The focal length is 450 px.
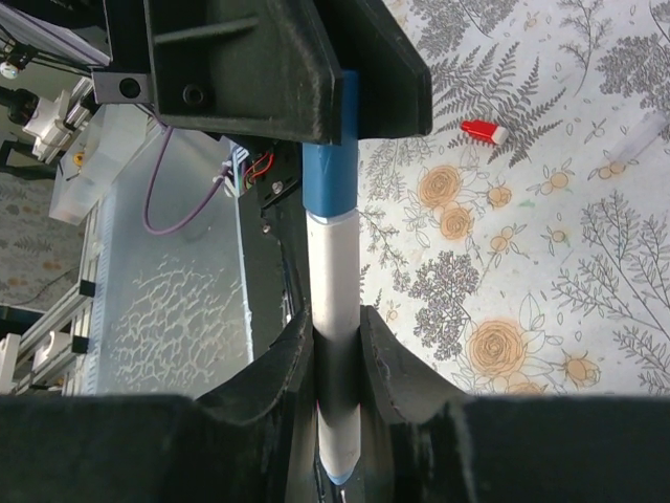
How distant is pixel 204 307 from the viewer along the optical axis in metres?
0.55

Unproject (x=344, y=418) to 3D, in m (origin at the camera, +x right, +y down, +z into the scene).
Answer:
(0.003, 0.047, 0.126)

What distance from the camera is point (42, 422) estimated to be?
0.109ft

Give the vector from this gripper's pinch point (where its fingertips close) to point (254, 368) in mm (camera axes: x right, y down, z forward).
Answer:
(-18, 4, -58)

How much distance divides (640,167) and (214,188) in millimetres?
493

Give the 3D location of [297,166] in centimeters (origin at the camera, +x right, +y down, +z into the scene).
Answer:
(-4.2, -9.6, 51.2)

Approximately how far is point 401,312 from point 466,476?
1.126ft

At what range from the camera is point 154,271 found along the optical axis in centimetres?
67.0

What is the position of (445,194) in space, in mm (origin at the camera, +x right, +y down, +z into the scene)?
(93, -48, 381)

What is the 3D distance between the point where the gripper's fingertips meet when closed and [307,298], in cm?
29.7

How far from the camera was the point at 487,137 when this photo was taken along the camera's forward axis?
36.3 centimetres

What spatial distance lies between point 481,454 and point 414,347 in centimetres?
33.0

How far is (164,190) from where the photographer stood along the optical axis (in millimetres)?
744

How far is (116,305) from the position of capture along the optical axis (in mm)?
718

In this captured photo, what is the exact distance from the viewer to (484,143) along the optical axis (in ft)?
1.22

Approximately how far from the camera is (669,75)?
29.5 centimetres

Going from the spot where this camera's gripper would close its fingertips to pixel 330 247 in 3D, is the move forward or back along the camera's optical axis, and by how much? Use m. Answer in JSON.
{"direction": "back", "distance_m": 0.042}

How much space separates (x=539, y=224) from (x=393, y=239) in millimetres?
125

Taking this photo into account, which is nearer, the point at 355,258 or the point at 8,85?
the point at 355,258

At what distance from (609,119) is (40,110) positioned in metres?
1.43

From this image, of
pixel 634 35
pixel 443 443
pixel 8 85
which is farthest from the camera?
pixel 8 85

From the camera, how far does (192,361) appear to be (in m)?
0.53

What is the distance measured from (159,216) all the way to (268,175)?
10.53 inches

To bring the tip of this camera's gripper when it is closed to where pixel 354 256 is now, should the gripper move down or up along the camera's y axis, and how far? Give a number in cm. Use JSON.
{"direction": "up", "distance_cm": 1.9}

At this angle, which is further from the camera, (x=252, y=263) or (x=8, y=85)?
(x=8, y=85)

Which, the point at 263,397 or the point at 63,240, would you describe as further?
the point at 63,240

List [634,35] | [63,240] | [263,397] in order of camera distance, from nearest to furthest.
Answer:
[263,397] < [634,35] < [63,240]
